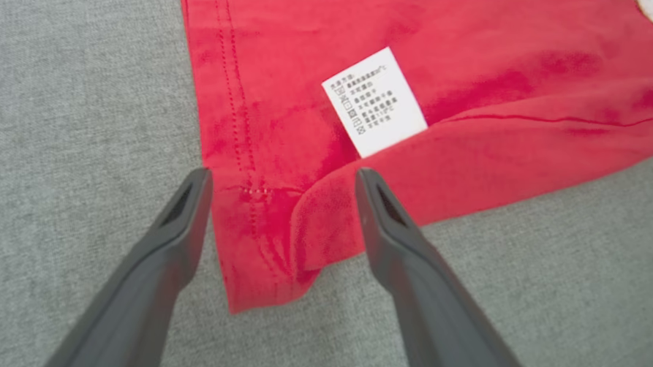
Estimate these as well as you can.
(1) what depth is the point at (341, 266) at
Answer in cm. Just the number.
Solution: 12.0
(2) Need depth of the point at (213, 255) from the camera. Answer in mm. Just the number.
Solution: 109
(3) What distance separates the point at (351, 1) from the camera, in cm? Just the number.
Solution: 15.4
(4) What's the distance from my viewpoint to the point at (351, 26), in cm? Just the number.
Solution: 14.8
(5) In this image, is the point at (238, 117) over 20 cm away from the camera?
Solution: No
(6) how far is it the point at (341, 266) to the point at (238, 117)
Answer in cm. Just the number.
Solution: 6.1
